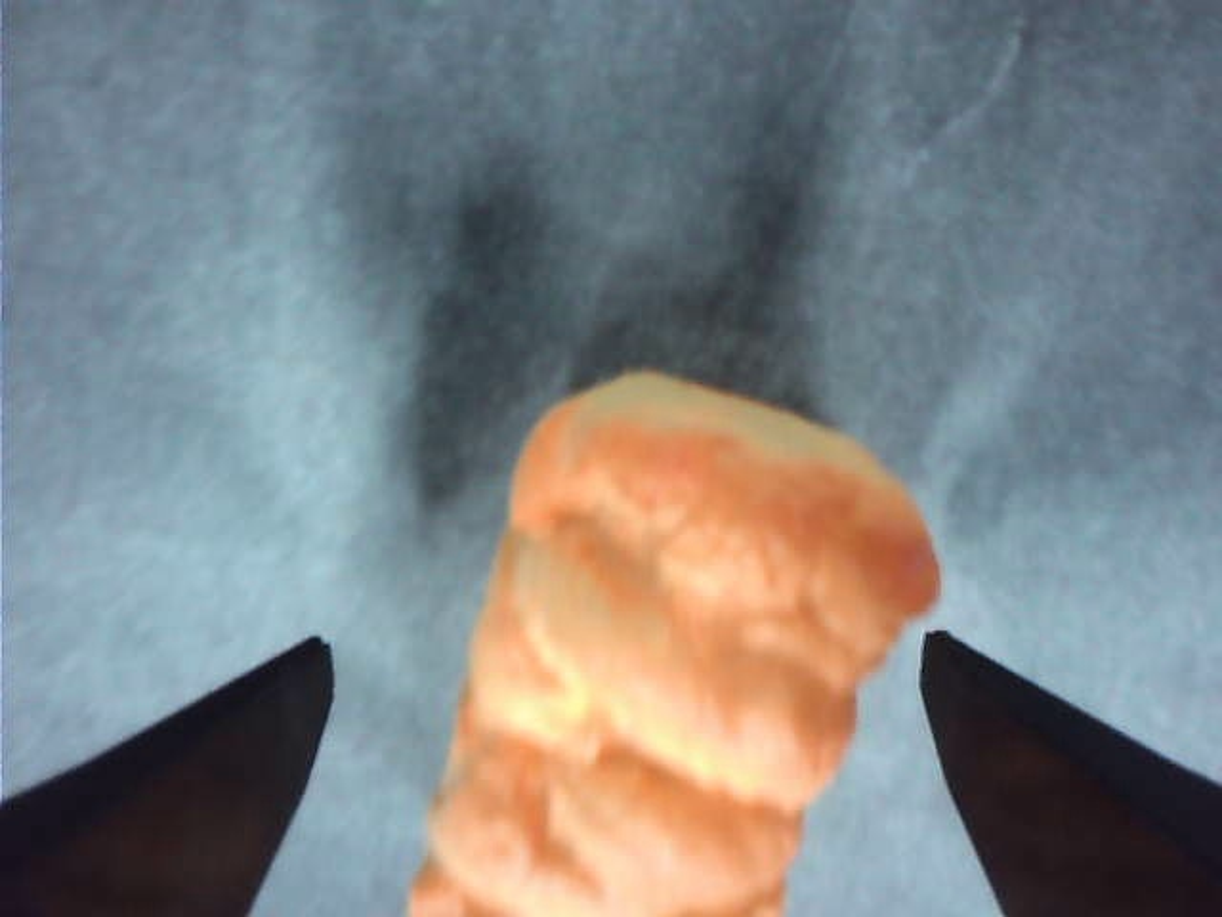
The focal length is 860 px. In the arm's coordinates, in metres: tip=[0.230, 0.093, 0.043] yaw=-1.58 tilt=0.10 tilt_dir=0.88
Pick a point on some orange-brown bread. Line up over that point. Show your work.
Orange-brown bread: pixel (688, 633)
Spot straight below the gripper: (633, 662)
Error right in the picture ≈ 0.008 m
Error up in the picture ≈ 0.013 m
Picture right, in the arm's axes = (cos(yaw), sin(yaw)) = (cos(-1.58), sin(-1.58)) = (-0.009, -1.000)
Picture up, in the arm's axes = (-sin(yaw), cos(yaw)) = (1.000, -0.009)
Move = error right · picture right + error up · picture up = 0.008 · (-0.009, -1.000) + 0.013 · (1.000, -0.009) = (0.013, -0.008) m
Goal = tip + move = (0.230, 0.093) + (0.013, -0.008) = (0.243, 0.085) m
Distance to move = √(0.013² + (-0.008)²) = 0.015 m
Lined up already (within 0.02 m)? 0.015 < 0.02, so yes
